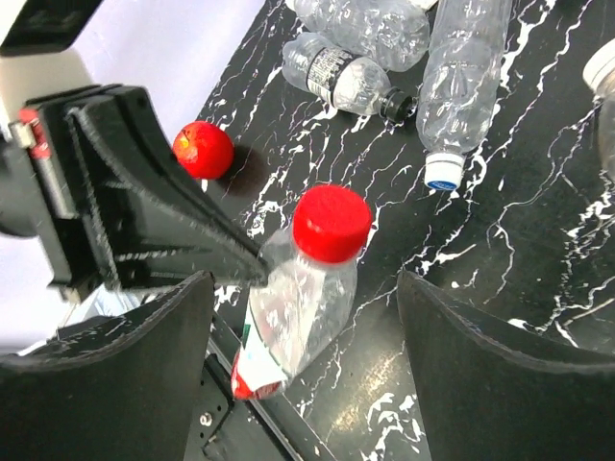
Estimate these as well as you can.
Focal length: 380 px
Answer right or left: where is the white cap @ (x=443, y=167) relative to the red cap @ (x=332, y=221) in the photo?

right

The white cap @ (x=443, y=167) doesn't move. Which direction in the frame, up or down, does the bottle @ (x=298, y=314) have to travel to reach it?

up

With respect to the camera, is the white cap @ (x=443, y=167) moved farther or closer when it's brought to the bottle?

closer

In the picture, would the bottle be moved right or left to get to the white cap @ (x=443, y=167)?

right

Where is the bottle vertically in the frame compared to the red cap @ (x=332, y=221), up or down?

down

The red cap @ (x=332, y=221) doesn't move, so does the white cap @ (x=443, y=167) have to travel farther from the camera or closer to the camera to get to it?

closer

